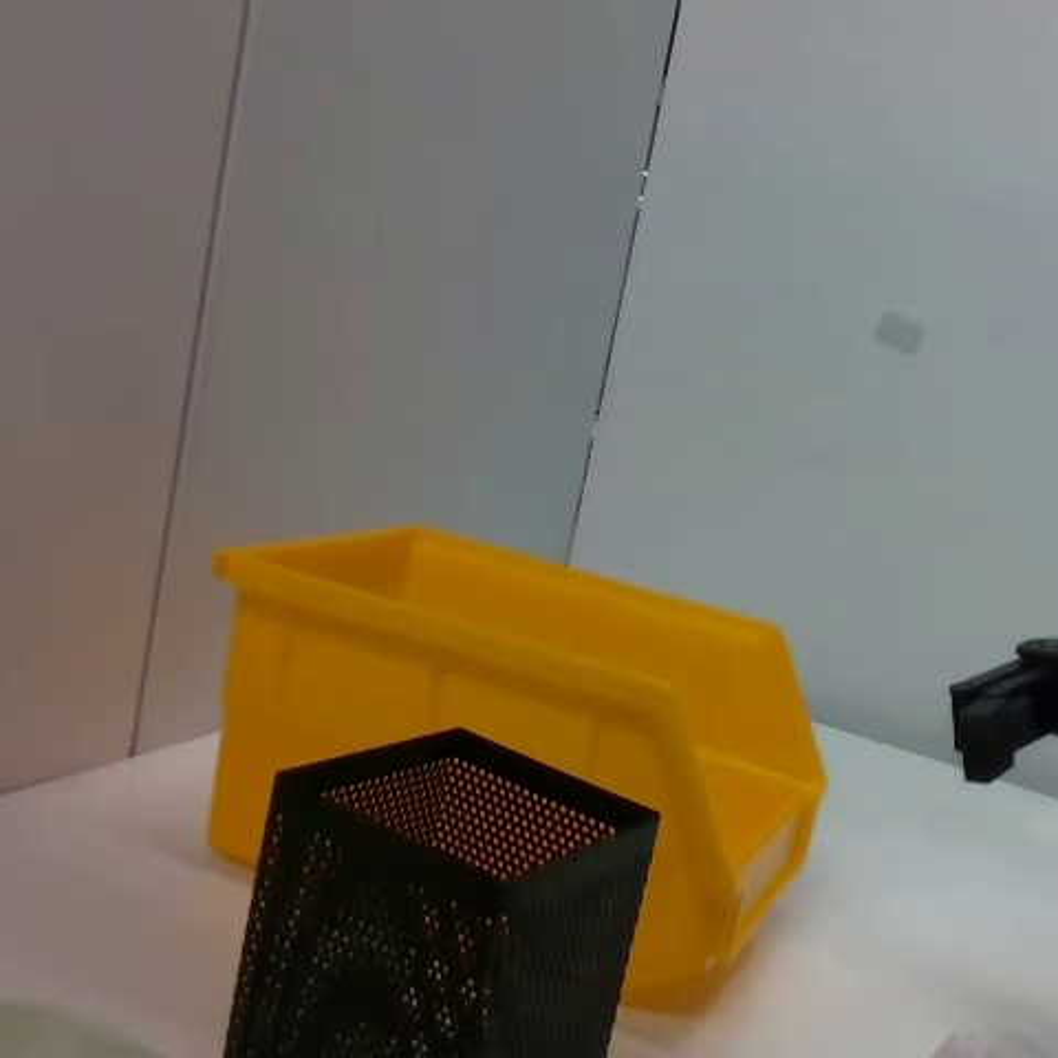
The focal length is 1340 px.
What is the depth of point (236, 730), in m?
0.503
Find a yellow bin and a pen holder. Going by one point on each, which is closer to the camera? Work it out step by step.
Yellow bin: at (532, 706), depth: about 46.0 cm
Pen holder: at (430, 913), depth: about 30.4 cm
Depths: 30.4 < 46.0
Closer: pen holder
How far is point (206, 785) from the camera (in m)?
0.589
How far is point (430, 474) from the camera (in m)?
0.762
